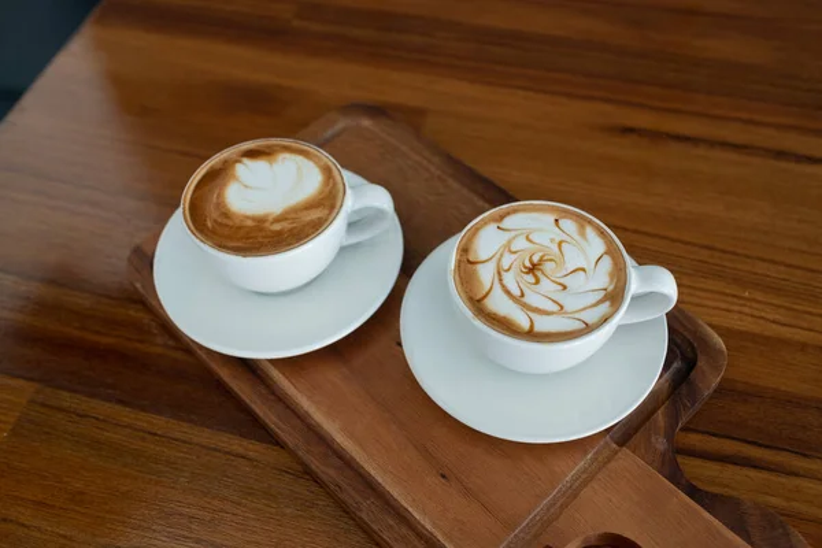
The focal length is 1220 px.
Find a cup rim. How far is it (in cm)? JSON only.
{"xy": [541, 343], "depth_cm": 63.0}
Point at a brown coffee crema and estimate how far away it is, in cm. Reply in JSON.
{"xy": [540, 271], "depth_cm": 65.9}
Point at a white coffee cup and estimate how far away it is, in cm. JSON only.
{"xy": [571, 351], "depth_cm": 63.6}
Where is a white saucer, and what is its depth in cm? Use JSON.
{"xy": [513, 389], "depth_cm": 66.6}
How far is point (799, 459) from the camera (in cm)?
67.0
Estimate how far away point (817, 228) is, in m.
0.769
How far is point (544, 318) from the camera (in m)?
0.642
